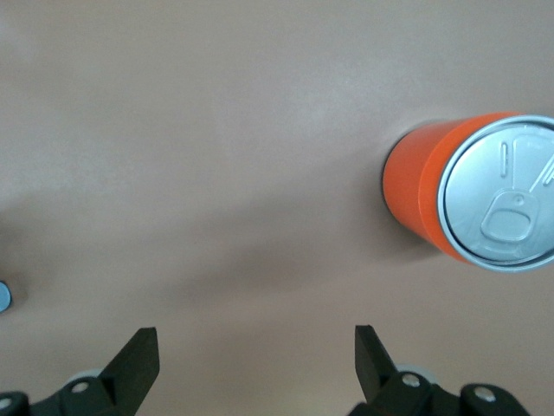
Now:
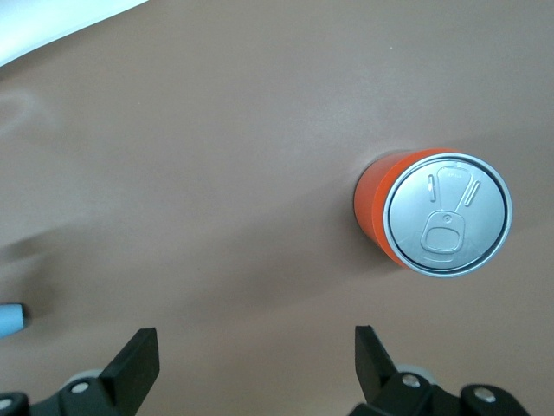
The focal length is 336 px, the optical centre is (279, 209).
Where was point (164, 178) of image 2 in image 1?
[160, 134]
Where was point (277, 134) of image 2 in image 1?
[298, 90]
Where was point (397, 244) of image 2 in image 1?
[451, 228]
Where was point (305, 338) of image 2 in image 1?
[312, 329]
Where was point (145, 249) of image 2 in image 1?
[133, 217]
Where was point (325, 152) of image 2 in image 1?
[354, 115]
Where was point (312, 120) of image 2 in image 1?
[341, 75]
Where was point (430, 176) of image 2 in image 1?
[504, 144]
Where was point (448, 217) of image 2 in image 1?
[520, 197]
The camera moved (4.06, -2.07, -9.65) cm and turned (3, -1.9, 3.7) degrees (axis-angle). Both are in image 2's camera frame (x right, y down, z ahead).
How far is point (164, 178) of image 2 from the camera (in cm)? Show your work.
In image 1: (160, 134)
Lens distortion: small
Corrected for the turn = (160, 134) rotated by (-3, 1.9, -3.7) degrees = (170, 160)
Shift in y = 160 - 178 = -18 px
Pixels from centre = 160 - 209 = -49 px
Depth = (focal length × move down - pixels from centre × move ahead) / shift = (336 × (-2.07) - (-49) × (-9.65)) / (-18) = (-695.52 - 472.85) / (-18) = -1168.37 / (-18) = 64.9 cm
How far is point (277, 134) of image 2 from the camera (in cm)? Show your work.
In image 1: (298, 90)
Lens distortion: small
Corrected for the turn = (298, 90) rotated by (-3, 1.9, -3.7) degrees = (302, 108)
Shift in y = 108 - 134 = -26 px
Pixels from centre = 108 - 209 = -101 px
Depth = (focal length × move down - pixels from centre × move ahead) / shift = (336 × (-2.07) - (-101) × (-9.65)) / (-26) = (-695.52 - 974.65) / (-26) = -1670.17 / (-26) = 64.2 cm
